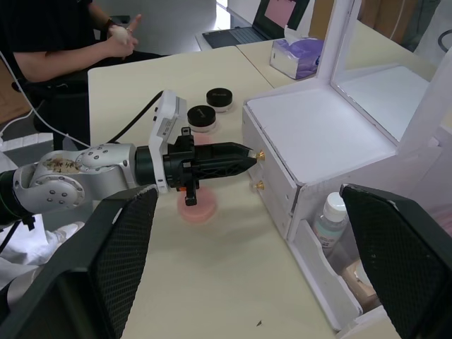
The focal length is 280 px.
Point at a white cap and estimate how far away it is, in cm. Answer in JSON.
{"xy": [335, 211], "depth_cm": 26.2}
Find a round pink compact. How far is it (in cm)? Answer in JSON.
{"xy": [200, 213], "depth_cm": 37.8}
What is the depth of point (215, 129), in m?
0.51
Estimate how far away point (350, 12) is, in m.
0.31
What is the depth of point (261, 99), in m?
0.37
